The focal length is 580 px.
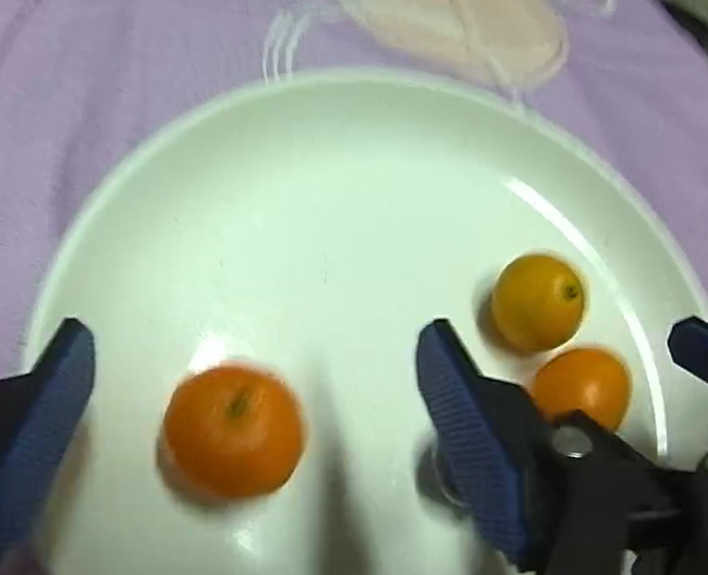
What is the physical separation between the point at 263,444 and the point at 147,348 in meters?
0.05

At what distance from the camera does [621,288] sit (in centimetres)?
23.6

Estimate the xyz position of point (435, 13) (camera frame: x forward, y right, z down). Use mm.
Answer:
(312, 53, -159)

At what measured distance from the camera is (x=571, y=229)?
0.793 feet

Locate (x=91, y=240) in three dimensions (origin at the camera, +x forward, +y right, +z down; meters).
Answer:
(0.154, -0.075, -0.012)

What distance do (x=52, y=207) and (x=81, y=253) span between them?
0.05 metres

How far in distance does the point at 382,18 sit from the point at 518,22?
0.10 meters

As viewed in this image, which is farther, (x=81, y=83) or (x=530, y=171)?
(x=530, y=171)

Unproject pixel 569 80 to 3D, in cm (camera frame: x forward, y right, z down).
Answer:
(31.8, 13.6, -11.9)

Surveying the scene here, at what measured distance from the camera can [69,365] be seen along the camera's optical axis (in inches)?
3.99

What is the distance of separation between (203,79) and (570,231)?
0.18 metres

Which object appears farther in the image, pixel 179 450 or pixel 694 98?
pixel 694 98

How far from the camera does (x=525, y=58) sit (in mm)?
314

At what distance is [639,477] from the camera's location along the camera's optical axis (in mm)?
83

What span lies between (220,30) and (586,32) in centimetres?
26.0

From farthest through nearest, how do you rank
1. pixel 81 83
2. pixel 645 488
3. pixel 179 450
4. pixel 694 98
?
1. pixel 694 98
2. pixel 81 83
3. pixel 179 450
4. pixel 645 488

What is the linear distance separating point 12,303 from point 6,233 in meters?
0.03

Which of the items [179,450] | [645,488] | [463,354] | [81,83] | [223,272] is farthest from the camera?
[81,83]

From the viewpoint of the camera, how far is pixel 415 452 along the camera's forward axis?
0.612ft

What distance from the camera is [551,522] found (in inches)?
2.96

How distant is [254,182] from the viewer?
0.657ft

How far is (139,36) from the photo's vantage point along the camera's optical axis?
23.7 cm
